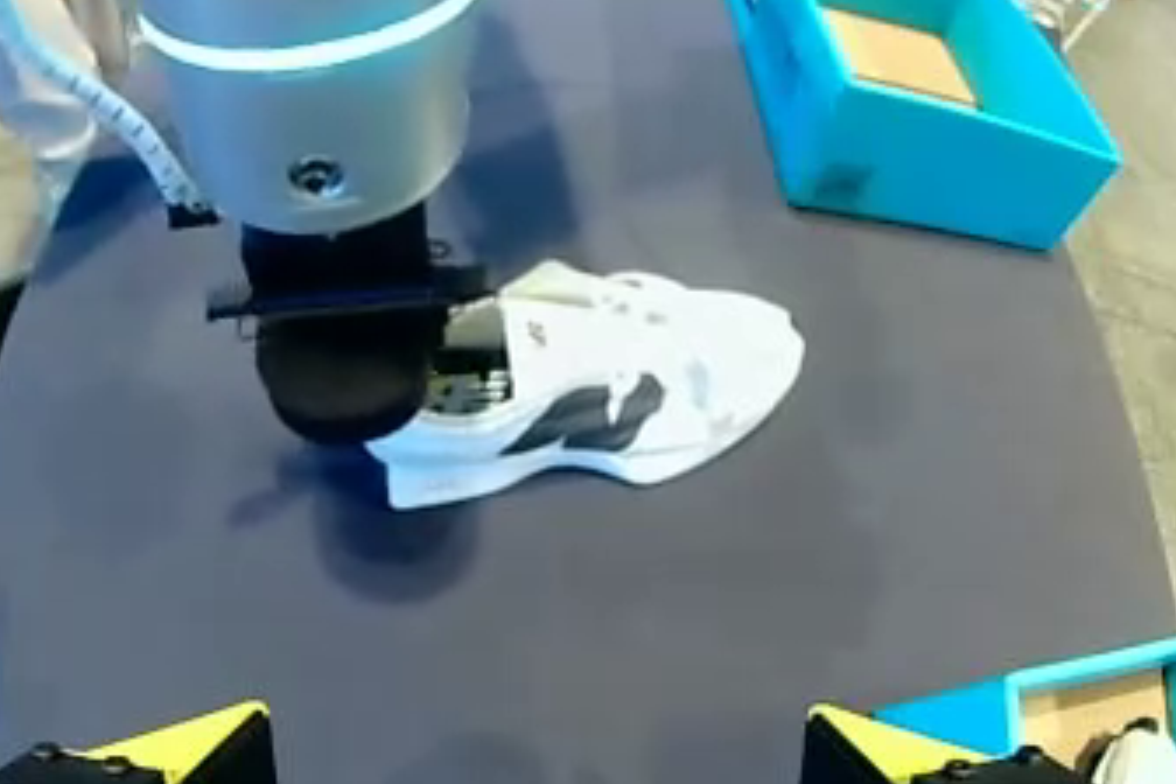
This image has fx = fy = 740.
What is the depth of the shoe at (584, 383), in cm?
44.0
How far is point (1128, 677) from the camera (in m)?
0.42
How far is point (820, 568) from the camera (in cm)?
45.0
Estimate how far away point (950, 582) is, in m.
0.45
